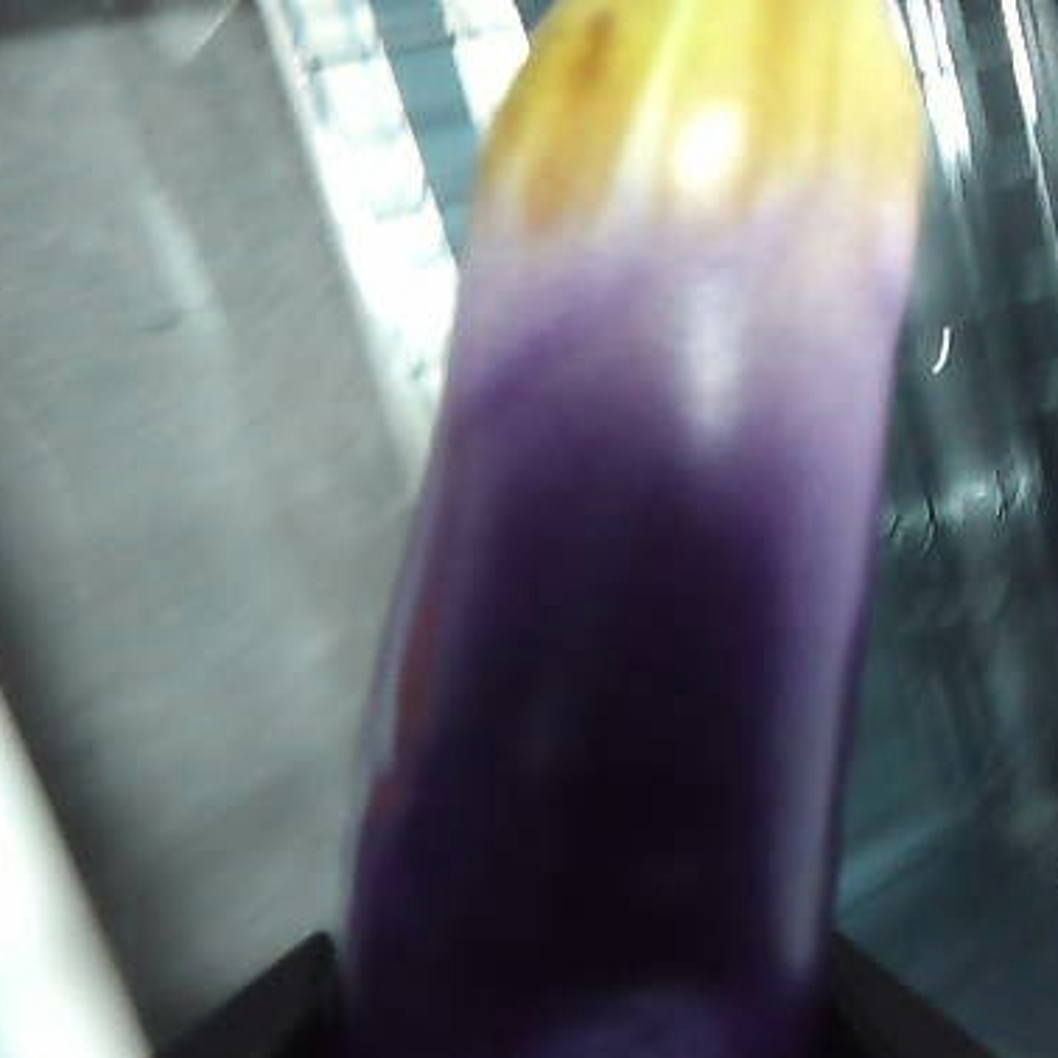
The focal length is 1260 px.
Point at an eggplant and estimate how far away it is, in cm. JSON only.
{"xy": [586, 936], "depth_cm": 8.7}
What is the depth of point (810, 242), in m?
0.09
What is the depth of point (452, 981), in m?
0.09
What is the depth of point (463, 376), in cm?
9.6
